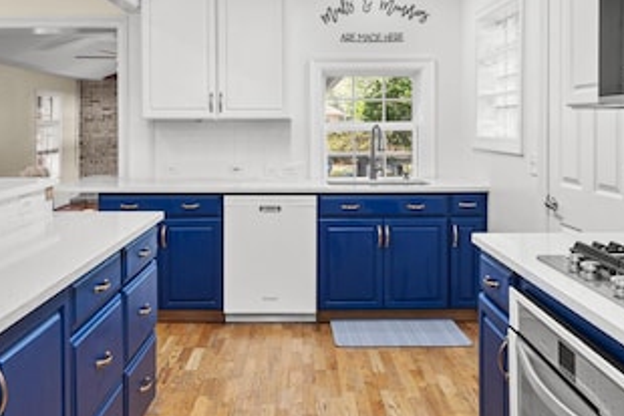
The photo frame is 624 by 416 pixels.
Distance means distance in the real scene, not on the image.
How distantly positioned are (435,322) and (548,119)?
1.61 meters

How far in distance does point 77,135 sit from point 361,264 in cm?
821

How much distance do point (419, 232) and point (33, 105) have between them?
6.92 metres

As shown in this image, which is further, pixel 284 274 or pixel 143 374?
pixel 284 274

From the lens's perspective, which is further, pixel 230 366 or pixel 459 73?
pixel 459 73

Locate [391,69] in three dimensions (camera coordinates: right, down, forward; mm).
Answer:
(598, -1064, 4628)

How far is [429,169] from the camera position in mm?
4721

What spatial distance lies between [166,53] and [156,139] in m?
0.72

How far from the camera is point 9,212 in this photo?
228 cm

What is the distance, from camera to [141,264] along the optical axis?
251cm

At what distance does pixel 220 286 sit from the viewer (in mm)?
4147

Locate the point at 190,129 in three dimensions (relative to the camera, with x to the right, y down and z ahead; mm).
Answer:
(-925, -601, 4588)

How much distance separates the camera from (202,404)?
2993 mm

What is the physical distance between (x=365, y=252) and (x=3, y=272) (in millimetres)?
2717

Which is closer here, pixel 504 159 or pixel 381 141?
pixel 504 159

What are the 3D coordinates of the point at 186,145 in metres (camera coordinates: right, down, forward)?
(-0.96, -0.48, 4.61)

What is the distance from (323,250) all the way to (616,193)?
1991 mm

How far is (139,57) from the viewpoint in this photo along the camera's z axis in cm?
447

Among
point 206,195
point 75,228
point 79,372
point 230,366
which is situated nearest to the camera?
point 79,372

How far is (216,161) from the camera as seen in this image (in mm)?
4640

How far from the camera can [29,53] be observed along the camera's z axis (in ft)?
25.1

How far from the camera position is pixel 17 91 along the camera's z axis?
8275 mm

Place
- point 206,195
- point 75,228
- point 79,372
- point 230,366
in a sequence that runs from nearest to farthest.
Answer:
point 79,372, point 75,228, point 230,366, point 206,195
